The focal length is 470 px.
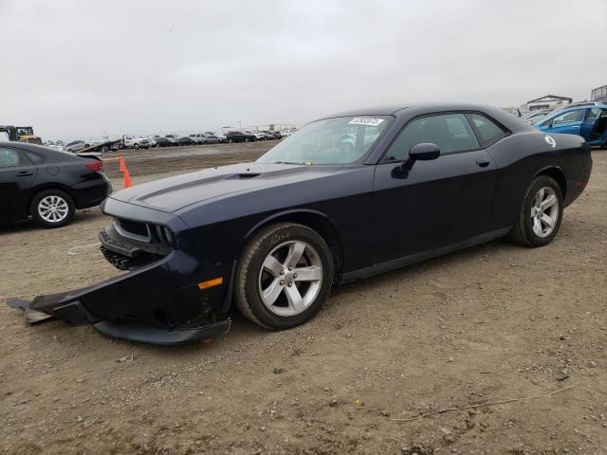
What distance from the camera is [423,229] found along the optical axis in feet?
12.0

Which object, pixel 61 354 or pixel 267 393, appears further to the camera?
pixel 61 354

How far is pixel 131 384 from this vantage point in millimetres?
2605

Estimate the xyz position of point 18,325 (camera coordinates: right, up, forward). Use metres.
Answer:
(-2.09, -0.72, 3.45)

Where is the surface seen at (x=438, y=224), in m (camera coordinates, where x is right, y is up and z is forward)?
(1.07, 0.03, 3.73)

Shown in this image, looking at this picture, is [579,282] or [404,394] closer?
[404,394]

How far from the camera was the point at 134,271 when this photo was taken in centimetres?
273

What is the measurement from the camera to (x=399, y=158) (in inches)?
140

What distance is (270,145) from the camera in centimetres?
4141

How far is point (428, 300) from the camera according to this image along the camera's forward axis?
3.51 meters

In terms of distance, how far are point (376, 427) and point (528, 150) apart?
10.7 ft

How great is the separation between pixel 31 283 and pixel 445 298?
3745 millimetres

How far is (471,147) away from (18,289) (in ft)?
14.0

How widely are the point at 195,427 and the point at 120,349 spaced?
105 centimetres

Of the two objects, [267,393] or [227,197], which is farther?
[227,197]

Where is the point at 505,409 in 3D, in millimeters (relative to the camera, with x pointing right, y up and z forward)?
(951, -853, 2205)

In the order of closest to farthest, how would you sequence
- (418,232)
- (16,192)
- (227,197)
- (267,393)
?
(267,393)
(227,197)
(418,232)
(16,192)

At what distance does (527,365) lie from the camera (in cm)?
256

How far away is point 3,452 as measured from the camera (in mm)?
2111

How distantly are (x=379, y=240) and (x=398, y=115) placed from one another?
3.49 feet

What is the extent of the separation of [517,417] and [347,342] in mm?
1070

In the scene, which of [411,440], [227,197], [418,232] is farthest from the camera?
[418,232]

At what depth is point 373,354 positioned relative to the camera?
2.77m
